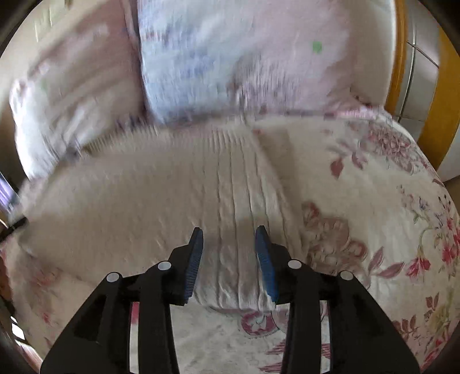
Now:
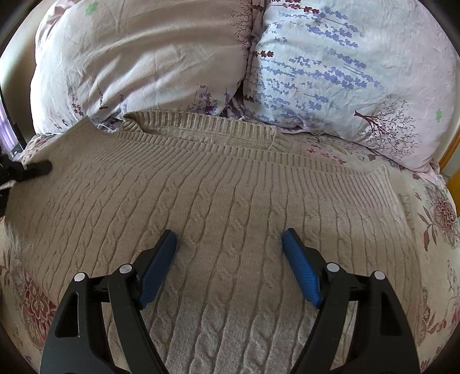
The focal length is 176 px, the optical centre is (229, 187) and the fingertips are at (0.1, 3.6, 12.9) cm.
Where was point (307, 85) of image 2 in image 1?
[173, 89]
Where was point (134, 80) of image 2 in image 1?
[78, 124]
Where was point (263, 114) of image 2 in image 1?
[157, 120]
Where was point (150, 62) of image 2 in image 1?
[83, 111]
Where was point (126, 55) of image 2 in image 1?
[70, 110]
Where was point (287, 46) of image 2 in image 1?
[154, 70]
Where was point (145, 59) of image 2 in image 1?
[80, 109]
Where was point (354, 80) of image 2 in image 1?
[202, 68]
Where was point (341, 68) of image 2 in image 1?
[189, 65]
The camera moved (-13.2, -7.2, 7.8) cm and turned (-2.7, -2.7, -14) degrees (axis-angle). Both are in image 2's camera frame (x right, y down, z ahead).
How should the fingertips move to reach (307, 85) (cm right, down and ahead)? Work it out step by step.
Match in image 1: (173, 89)
Lens distortion: too large to triangulate
Depth ≈ 17.1 cm
Right of the camera ≈ 9.4 cm
Down from the camera ≈ -12.3 cm
Offset = (right, down, depth) - fingertips = (9.4, -12.3, 17.1) - (0.1, 3.6, 12.9) = (9.3, -15.9, 4.2) cm
Would the fingertips close on that exact spot? no
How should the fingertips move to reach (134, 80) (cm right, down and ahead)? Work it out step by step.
Match in image 1: (78, 124)
Lens distortion: too large to triangulate
Depth ≈ 16.6 cm
Right of the camera ≈ -11.9 cm
Down from the camera ≈ -13.3 cm
Offset = (right, down, depth) - fingertips = (-11.9, -13.3, 16.6) - (0.1, 3.6, 12.9) = (-12.0, -16.9, 3.7) cm
Would the fingertips close on that exact spot? no
